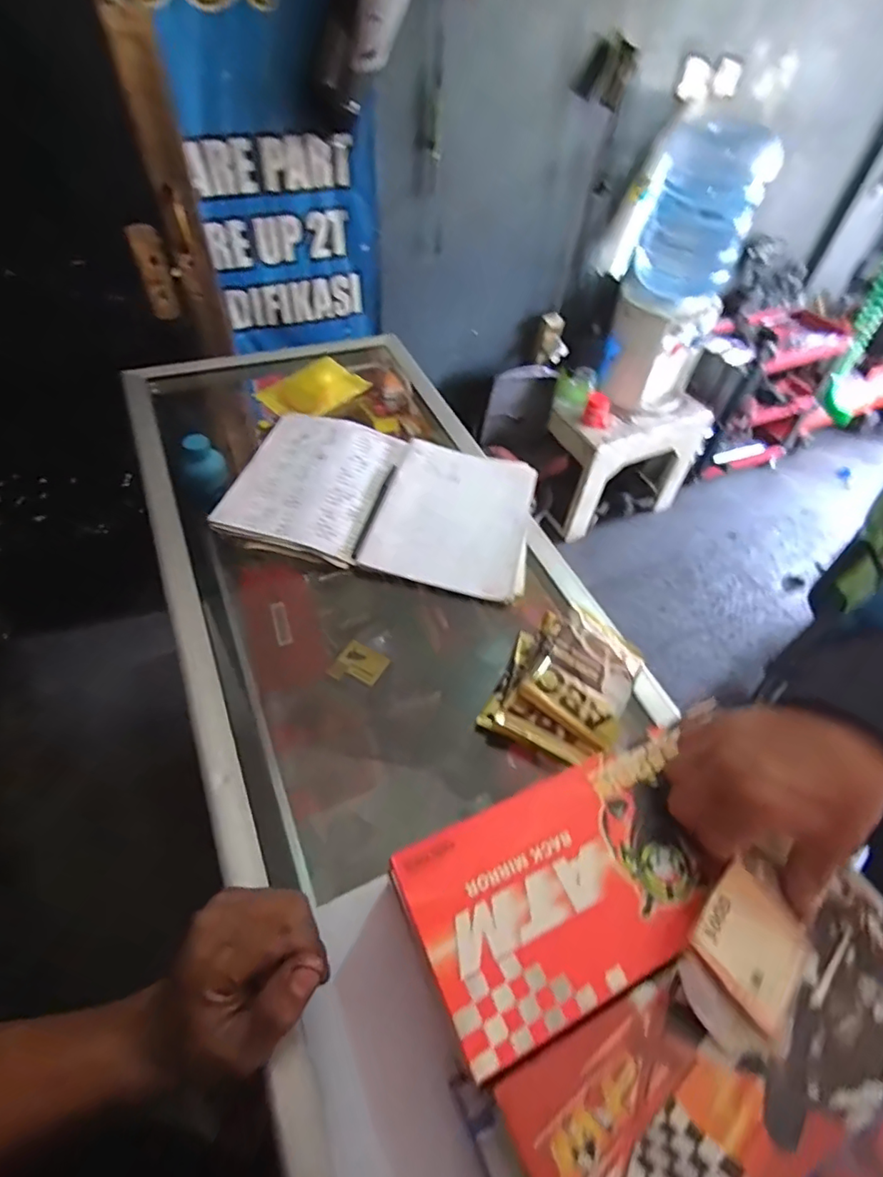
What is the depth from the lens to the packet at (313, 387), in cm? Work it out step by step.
Opposite edges: (256, 397), (370, 383)
Actual size across the line of sight ≈ 15.8 cm
Apparent size = √((370 - 256)² + (397 - 383)²) = 115 px
Focal length ≈ 560 px
Depth = focal length × actual size / apparent size = 560 × 15.8 / 115 = 76.9 cm
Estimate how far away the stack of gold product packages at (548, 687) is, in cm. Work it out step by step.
Opposite edges: (597, 621), (533, 750)
Actual size across the line of sight ≈ 12.4 cm
Apparent size = √((597 - 533)² + (750 - 621)²) = 144 px
Depth = focal length × actual size / apparent size = 560 × 12.4 / 144 = 48.2 cm
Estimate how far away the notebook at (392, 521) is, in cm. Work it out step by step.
Opposite edges: (226, 491), (525, 562)
Actual size across the line of sight ≈ 34.9 cm
Apparent size = √((525 - 226)² + (562 - 491)²) = 307 px
Depth = focal length × actual size / apparent size = 560 × 34.9 / 307 = 63.7 cm
